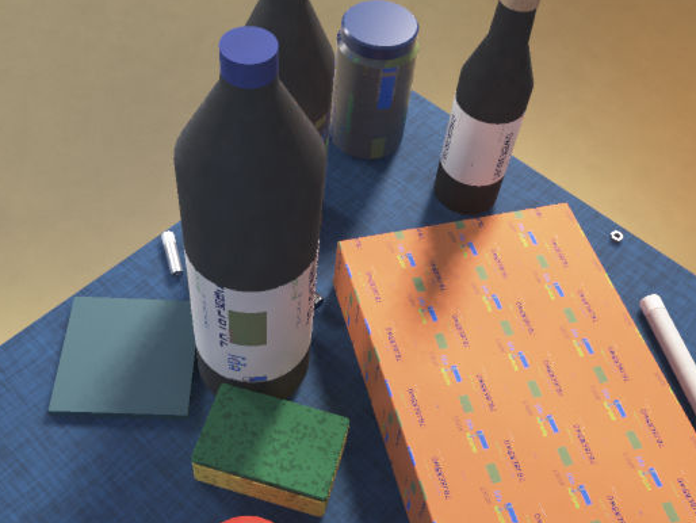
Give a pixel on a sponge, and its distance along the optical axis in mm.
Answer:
(271, 449), 593 mm

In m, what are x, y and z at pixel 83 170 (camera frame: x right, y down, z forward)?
(-0.600, -0.207, 1.910)

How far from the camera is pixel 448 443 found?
1.904 ft

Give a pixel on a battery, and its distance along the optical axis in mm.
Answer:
[172,255], 716 mm

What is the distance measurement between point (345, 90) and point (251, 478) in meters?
0.352

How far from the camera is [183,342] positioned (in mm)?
670

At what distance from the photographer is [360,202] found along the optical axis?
2.566 feet

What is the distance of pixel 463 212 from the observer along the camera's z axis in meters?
0.780

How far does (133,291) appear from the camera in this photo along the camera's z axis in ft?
2.308

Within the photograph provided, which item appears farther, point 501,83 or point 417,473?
point 501,83

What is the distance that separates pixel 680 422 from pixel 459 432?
0.158 meters

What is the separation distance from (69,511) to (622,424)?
389 mm

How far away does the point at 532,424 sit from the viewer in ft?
1.949

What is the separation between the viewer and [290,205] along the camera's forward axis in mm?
471

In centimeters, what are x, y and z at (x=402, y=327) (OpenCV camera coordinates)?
(4.1, 4.9, 63.4)

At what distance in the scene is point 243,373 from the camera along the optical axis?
60.7 centimetres

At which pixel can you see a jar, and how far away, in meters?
(373,77), 0.728 meters

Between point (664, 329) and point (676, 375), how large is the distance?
39 mm

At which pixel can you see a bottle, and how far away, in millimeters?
[490,100], 673 millimeters
